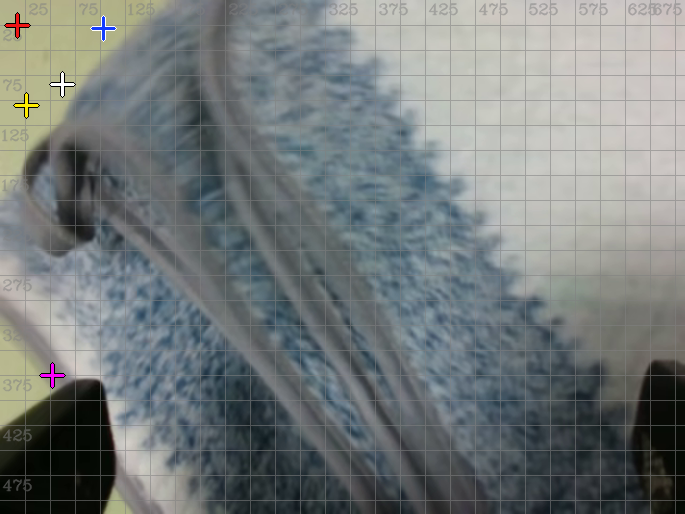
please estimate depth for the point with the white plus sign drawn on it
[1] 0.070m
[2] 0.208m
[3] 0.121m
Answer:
[2] 0.208m
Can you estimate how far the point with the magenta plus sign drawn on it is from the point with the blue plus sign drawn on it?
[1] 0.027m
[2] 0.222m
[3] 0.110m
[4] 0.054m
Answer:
[3] 0.110m
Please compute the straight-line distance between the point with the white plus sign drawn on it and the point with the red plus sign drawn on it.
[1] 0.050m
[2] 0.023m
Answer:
[2] 0.023m
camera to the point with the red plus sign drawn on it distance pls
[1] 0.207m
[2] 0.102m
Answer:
[1] 0.207m
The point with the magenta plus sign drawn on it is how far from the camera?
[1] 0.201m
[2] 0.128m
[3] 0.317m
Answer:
[1] 0.201m
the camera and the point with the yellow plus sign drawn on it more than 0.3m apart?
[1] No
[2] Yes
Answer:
[1] No
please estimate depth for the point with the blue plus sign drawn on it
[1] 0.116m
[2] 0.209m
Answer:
[2] 0.209m
